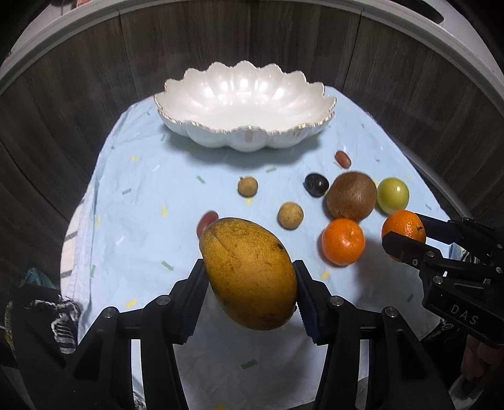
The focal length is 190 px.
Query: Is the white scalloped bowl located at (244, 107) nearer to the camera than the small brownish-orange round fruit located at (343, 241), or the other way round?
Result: small brownish-orange round fruit
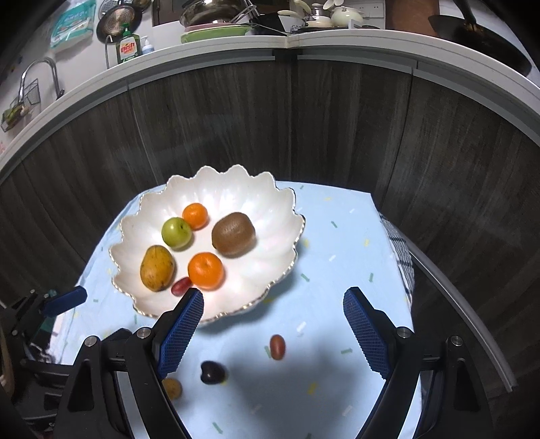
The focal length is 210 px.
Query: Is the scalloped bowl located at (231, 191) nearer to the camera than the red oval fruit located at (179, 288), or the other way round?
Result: red oval fruit
